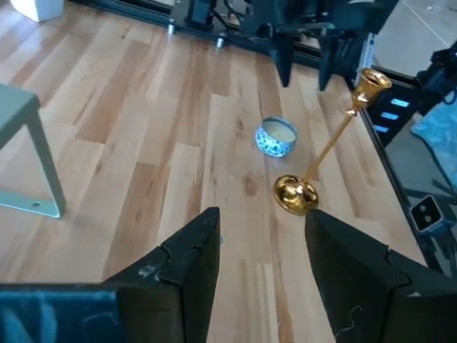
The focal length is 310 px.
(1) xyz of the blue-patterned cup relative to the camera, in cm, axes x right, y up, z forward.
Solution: (6.1, 6.4, 47.6)
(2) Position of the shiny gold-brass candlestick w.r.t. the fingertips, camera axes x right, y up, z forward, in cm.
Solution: (7.3, -1.0, 31.3)
